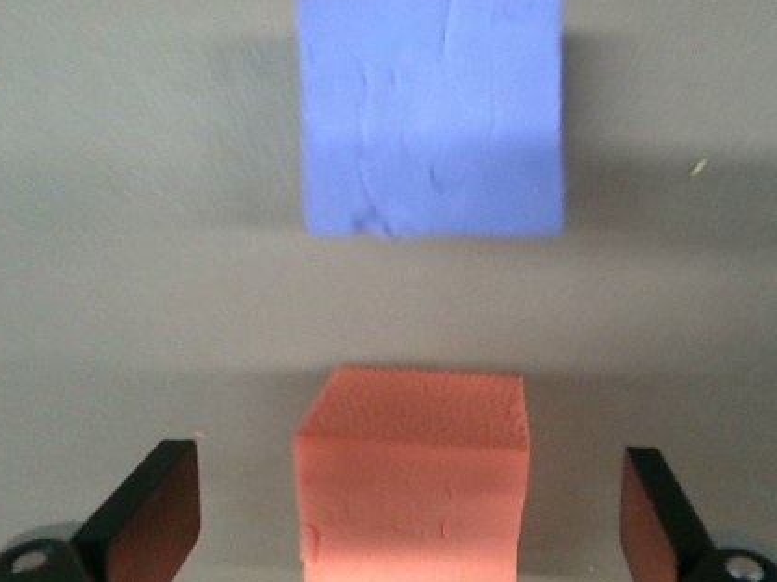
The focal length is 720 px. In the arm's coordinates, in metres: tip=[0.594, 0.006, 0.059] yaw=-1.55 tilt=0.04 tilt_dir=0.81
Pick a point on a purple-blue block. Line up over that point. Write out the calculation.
Purple-blue block: pixel (433, 76)
Going straight down, the gripper lands at: (414, 474)
Gap right in the picture ≈ 0.006 m
Gap up in the picture ≈ 0.094 m
Picture right, in the arm's axes = (cos(yaw), sin(yaw)) = (cos(-1.55), sin(-1.55)) = (0.021, -1.000)
Picture up, in the arm's axes = (-sin(yaw), cos(yaw)) = (1.000, 0.021)
Move = gap right * picture right + gap up * picture up = 0.006 * (0.021, -1.000) + 0.094 * (1.000, 0.021) = (0.094, -0.004) m
Goal = tip + move = (0.594, 0.006) + (0.094, -0.004) = (0.688, 0.002) m
Distance to move = sqrt(0.094^2 + (-0.004)^2) = 0.094 m
Already lined up (within 0.02 m)? 0.094 >= 0.02, so no
